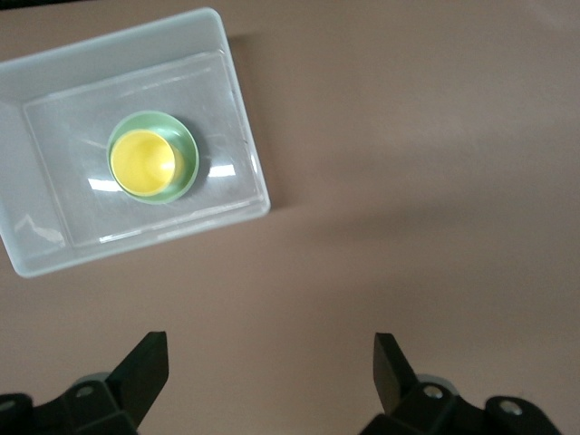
Give the depth of the cup at pixel x=143, y=162 relative to the camera.
Answer: The cup at pixel x=143, y=162 sits about 17.5 inches away.
distance camera the surface at x=294, y=298
Answer: I'd say 21.2 inches.
Please tell me the depth of the surface at x=265, y=20 as seen from the camera.
Answer: Its depth is about 18.9 inches.
Is the surface at x=33, y=338 less than 10 inches away from where the picture was taken?
Answer: Nope.
Say the depth of the surface at x=294, y=352.
Answer: That's 21.7 inches.
If I'm looking through this camera, how far away is the surface at x=152, y=55?
Answer: The camera is 17.7 inches from the surface at x=152, y=55.
Range to the surface at x=226, y=104?
Answer: The depth is 19.5 inches.
